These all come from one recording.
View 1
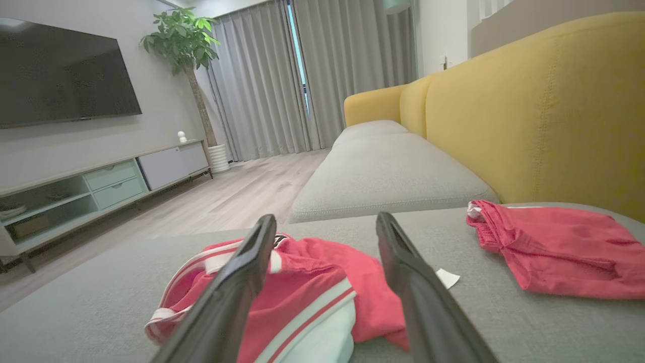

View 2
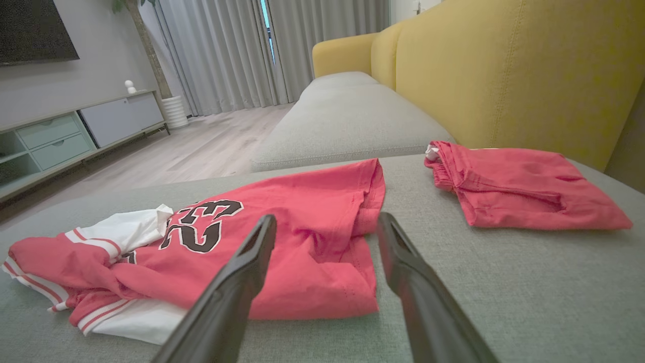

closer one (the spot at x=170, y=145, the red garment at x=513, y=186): red garment at x=513, y=186
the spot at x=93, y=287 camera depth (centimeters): 22
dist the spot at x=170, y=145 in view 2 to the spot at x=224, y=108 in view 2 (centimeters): 155
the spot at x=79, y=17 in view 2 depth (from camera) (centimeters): 216
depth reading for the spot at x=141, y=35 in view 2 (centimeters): 264
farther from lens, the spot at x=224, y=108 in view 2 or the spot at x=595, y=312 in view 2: spot at x=224, y=108 in view 2
